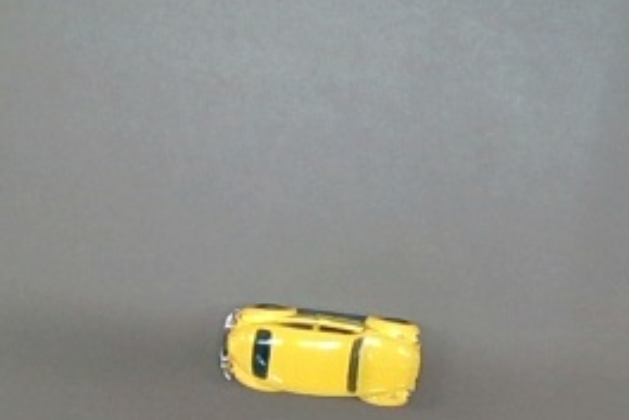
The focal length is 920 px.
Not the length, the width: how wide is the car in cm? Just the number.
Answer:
4.4
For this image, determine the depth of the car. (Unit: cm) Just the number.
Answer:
48.4
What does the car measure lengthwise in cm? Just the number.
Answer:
10.6
